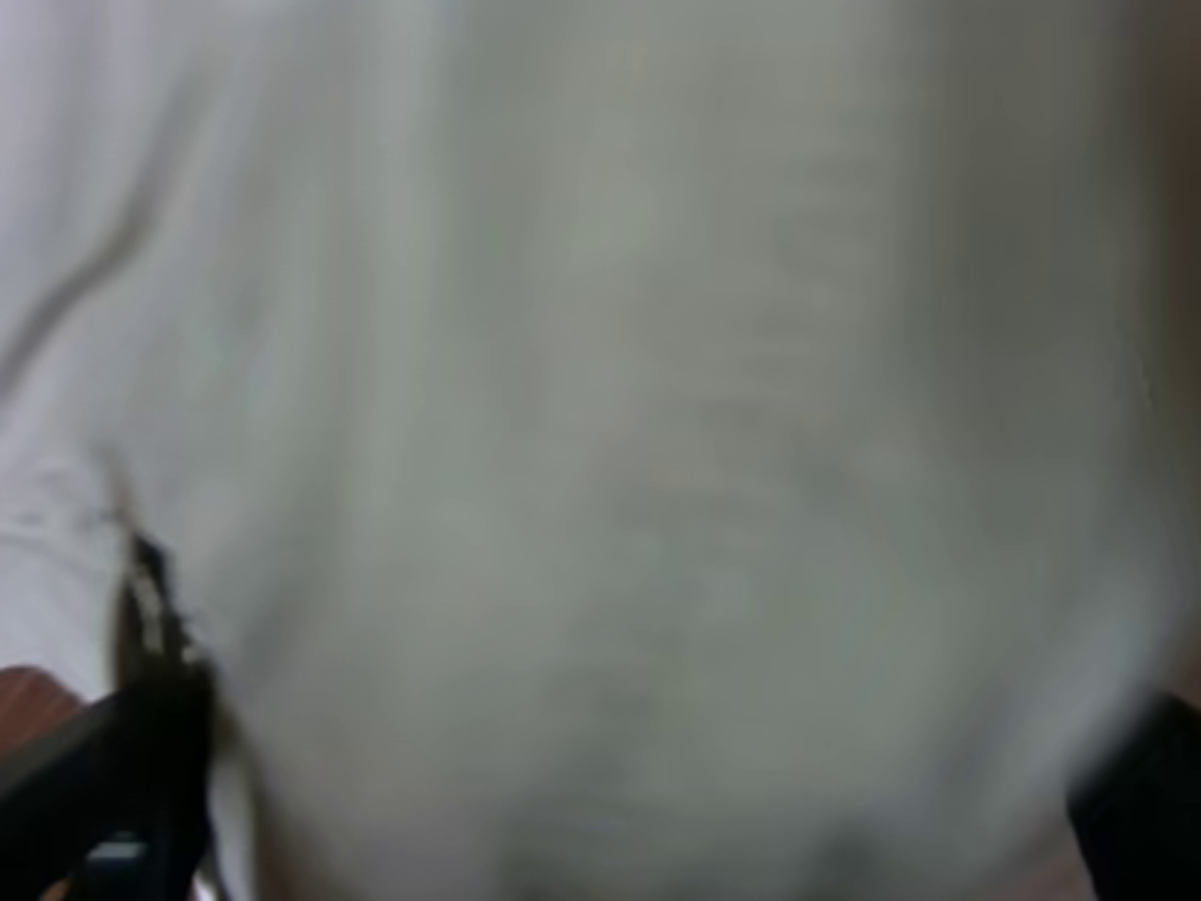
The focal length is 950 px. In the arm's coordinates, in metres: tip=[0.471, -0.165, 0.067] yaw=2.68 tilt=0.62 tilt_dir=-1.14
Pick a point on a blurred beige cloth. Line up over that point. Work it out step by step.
Blurred beige cloth: pixel (680, 290)
Spot straight below the gripper: (838, 572)
Error right in the image ~ -0.028 m
Error up in the image ~ 0.044 m
Image right, in the arm's axes = (cos(yaw), sin(yaw)) = (cos(2.68), sin(2.68)) = (-0.895, 0.445)
Image up, in the arm's axes = (-sin(yaw), cos(yaw)) = (-0.445, -0.895)
Move = error right * image right + error up * image up = -0.028 * (-0.895, 0.445) + 0.044 * (-0.445, -0.895) = (0.005, -0.052) m
Goal = tip + move = (0.471, -0.165) + (0.005, -0.052) = (0.476, -0.217) m
Length of the move = sqrt(0.005**2 + (-0.052)**2) = 0.052 m
Lined up already (within 0.02 m)? 0.052 >= 0.02, so no
